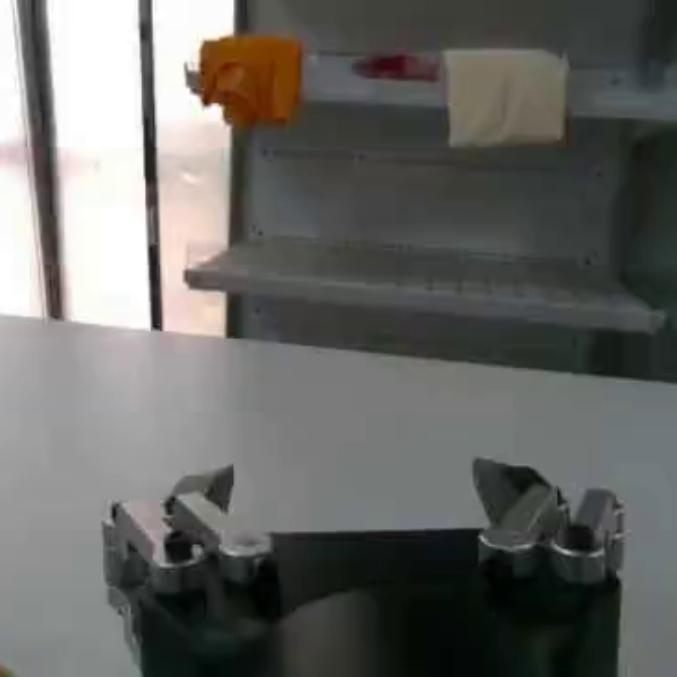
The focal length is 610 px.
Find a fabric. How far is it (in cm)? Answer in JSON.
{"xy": [506, 83], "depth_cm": 101.6}
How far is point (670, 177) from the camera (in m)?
1.296
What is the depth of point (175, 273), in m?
1.812
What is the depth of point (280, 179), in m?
1.484
